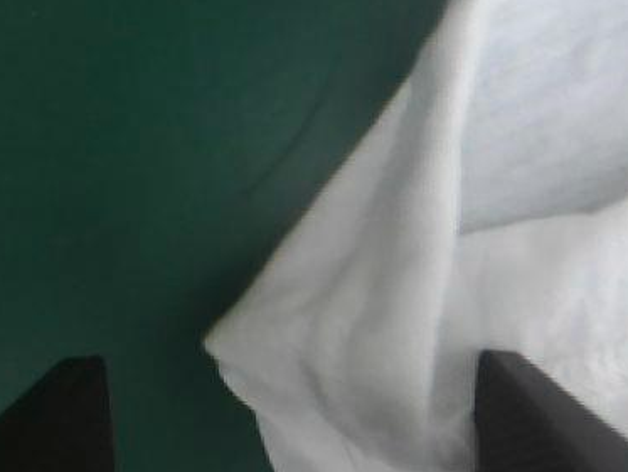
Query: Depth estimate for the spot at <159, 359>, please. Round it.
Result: Somewhere near 14cm.
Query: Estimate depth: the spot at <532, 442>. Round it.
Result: 10cm or so.
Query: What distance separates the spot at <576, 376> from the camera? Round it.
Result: Estimated at 12cm.
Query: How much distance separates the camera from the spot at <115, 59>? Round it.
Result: 14cm from the camera.
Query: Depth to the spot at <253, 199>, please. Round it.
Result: 13cm.
